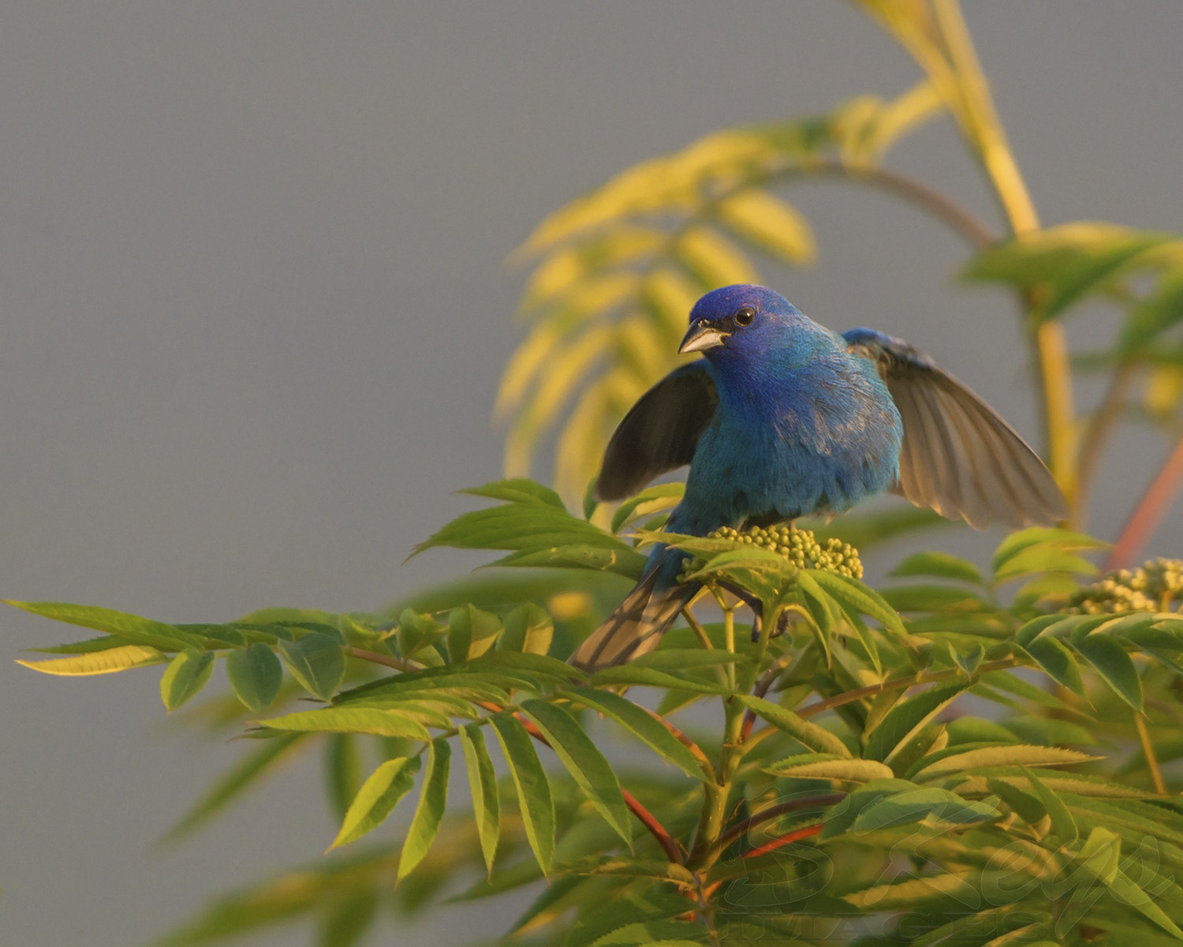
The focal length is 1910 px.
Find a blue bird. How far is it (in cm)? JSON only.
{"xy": [801, 445], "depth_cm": 45.8}
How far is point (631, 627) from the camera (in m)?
0.418
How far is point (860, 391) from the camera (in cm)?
46.7
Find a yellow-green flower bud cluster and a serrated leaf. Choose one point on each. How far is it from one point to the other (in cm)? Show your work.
Yellow-green flower bud cluster: pixel (793, 549), depth ≈ 38.0 cm
Serrated leaf: pixel (1002, 760), depth ≈ 36.2 cm
Difference across the image ≈ 5.4 cm
Depth difference = 38.0 − 36.2 = 1.8 cm
Total distance = √(difference across the image² + depth difference²) = √(5.4² + 1.8²) = 5.7 cm
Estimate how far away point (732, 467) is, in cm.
45.6
